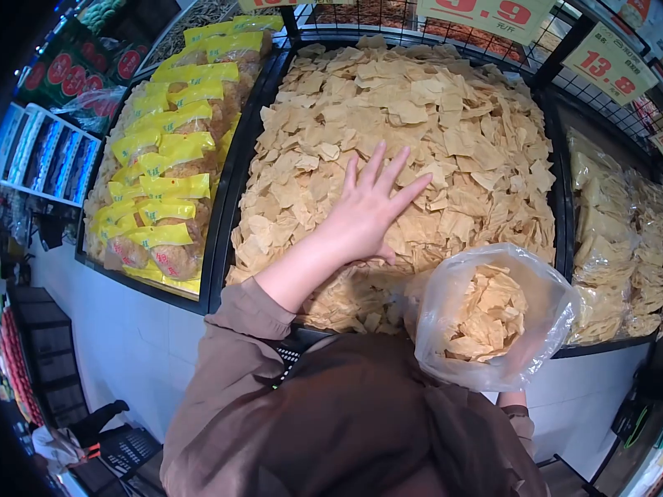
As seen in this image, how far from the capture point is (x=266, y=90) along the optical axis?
557 mm

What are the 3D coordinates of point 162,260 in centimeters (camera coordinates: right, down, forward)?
(-39.6, 2.5, 49.9)

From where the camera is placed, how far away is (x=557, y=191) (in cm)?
44.5

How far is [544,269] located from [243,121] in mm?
672

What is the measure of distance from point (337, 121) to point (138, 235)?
1.659ft

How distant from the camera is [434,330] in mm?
253

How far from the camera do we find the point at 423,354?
23.9cm

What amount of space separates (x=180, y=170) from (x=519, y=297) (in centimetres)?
69.4

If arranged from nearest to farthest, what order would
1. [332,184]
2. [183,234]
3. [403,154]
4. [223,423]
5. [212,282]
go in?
[223,423]
[403,154]
[332,184]
[183,234]
[212,282]

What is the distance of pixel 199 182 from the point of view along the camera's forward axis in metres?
0.48

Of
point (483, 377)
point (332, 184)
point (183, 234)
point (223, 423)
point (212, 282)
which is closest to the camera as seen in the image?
point (223, 423)

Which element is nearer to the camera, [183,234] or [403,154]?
[403,154]

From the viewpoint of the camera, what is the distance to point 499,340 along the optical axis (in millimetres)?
273

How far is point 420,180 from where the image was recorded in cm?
31.2

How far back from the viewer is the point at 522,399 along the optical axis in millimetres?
331

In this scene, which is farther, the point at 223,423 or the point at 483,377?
the point at 483,377

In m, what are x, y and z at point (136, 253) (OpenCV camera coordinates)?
(-0.523, 0.012, 0.532)

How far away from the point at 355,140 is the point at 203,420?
0.45 meters

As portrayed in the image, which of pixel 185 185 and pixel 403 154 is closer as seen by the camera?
pixel 403 154

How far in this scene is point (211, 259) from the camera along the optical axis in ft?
1.72

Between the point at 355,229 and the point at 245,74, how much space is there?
1.817 ft

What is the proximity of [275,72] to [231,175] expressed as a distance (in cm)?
31.9

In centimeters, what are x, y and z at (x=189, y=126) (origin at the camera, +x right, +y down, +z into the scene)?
(-35.5, -29.3, 49.7)
